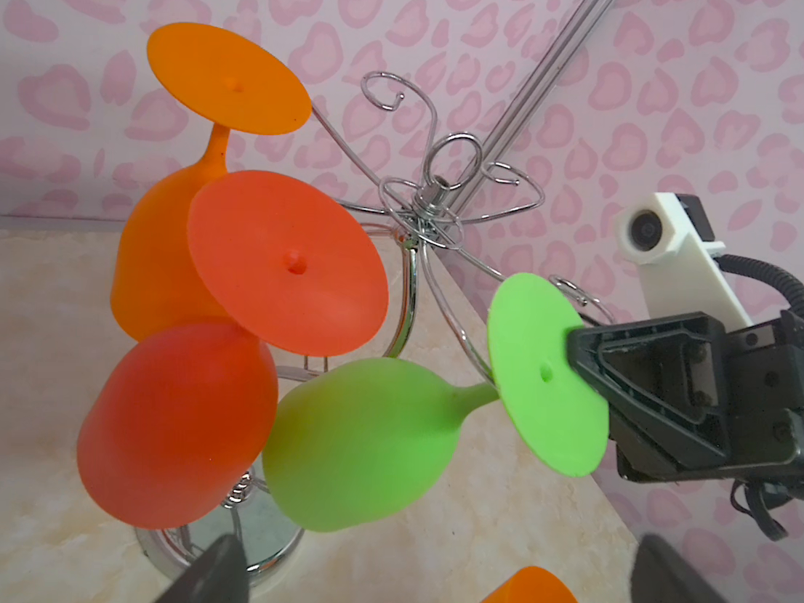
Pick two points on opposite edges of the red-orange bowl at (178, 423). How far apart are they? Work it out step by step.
Real size ≈ 7.0 cm
Edges: (110, 376), (247, 469)
Apparent size = sqrt((247 - 110)^2 + (469 - 376)^2) = 166 px
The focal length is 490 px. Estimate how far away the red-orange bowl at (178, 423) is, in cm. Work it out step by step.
Depth = focal length * real size / apparent size = 490 * 7.0 / 166 = 20.7 cm
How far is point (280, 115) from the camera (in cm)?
23.5
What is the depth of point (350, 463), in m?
0.23
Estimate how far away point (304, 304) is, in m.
0.17
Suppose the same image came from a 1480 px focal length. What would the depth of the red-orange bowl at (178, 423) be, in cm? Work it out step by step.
Depth = focal length * real size / apparent size = 1480 * 7.0 / 166 = 62.4 cm
